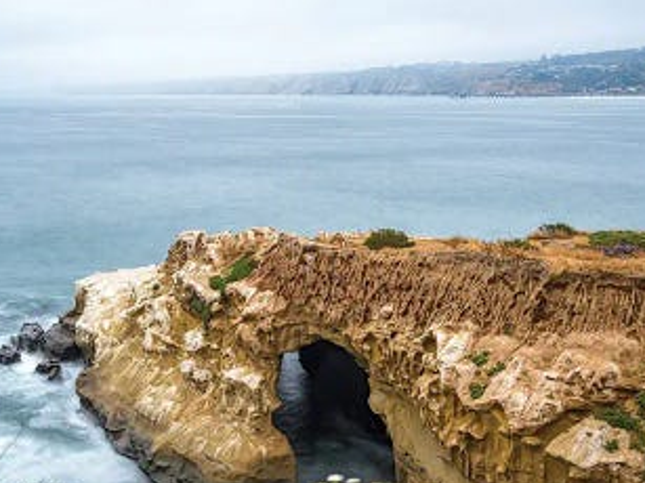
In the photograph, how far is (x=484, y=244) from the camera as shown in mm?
29904

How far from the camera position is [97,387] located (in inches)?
1217

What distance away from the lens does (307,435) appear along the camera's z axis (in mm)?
31294

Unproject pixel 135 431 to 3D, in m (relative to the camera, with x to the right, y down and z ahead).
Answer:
(-7.07, 7.26, 27.91)

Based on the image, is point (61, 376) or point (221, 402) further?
point (61, 376)

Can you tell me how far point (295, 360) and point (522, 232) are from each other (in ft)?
138

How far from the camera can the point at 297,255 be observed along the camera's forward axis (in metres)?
28.6

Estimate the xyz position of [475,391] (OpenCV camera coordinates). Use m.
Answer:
(3.99, 4.17, 22.13)

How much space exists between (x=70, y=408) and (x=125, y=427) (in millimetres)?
4296

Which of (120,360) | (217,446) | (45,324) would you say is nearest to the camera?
(217,446)

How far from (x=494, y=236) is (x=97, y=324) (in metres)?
45.9

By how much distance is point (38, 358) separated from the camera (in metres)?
36.0

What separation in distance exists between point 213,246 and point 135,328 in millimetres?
4884

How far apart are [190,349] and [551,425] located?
13559 millimetres

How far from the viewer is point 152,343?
30273 mm

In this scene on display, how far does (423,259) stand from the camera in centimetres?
2637

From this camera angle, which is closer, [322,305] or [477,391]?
[477,391]

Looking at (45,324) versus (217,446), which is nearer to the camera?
(217,446)

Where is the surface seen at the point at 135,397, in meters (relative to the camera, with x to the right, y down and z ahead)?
(-7.35, 6.22, 29.07)

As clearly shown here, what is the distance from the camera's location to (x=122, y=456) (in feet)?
91.3

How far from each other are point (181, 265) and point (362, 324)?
9499 mm

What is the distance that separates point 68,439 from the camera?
2860 centimetres

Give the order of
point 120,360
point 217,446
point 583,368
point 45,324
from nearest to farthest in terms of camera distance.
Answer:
point 583,368
point 217,446
point 120,360
point 45,324
